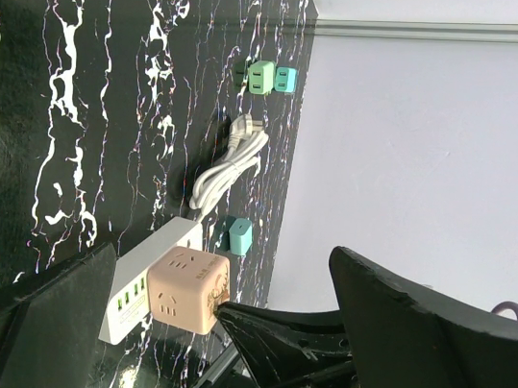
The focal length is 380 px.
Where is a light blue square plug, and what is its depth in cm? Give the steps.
Pixel: (239, 231)
Edge pixels: (240, 218), (240, 254)
Size in pixels = 254 - 218 = 36 px
Real size ≈ 5.8 cm
Distance = focal length × real size / size in pixels = 380 × 5.8 / 36 = 61.2 cm
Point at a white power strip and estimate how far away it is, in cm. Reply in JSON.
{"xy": [128, 301], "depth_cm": 31.5}
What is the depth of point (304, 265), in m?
0.962
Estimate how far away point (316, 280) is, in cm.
95.4
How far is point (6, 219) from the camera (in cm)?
22.7
